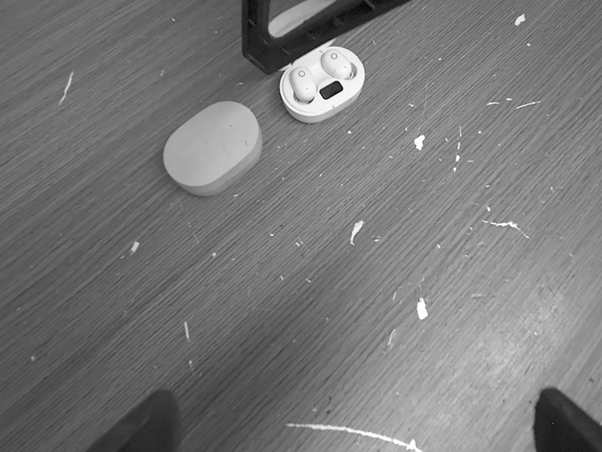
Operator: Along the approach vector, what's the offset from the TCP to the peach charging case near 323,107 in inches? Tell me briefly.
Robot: 7.1in or so.
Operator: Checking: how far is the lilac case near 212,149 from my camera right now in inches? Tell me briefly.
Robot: Looks like 8.5in.
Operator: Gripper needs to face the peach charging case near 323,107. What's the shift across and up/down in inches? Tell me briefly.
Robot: Correction is 0.6in to the left and 1.2in up.
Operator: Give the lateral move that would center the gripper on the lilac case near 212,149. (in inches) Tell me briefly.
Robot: That's 3.1in to the left.
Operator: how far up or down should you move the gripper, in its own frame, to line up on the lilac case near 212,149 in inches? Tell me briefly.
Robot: Estimate: 0.6in up.
